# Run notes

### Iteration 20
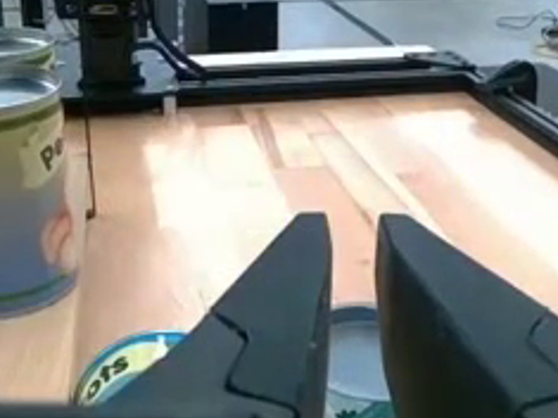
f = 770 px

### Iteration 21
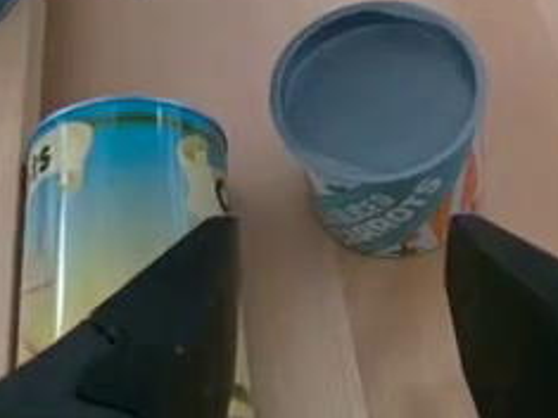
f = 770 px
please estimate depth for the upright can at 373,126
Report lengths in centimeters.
It's roughly 22.9 cm from the lens.
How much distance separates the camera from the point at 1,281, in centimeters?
Close to 24.0 cm.
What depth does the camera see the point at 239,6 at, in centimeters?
It's about 32.9 cm away.
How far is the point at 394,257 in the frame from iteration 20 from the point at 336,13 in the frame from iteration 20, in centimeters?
About 367.9 cm.
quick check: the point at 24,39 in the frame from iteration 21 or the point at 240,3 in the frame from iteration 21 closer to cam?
Should be the point at 24,39 in the frame from iteration 21.
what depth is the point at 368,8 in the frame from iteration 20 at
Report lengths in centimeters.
377.5 cm.
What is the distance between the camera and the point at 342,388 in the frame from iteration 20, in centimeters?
I'd estimate 29.8 cm.
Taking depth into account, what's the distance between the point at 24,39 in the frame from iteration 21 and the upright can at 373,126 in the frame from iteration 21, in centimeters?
I get 14.3 cm.
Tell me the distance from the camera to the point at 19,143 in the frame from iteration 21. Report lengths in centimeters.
Around 26.4 cm.
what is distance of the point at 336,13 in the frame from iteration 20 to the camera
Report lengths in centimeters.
Somewhere near 363.5 cm.
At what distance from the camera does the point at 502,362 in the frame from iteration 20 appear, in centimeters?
Roughly 6.6 cm.
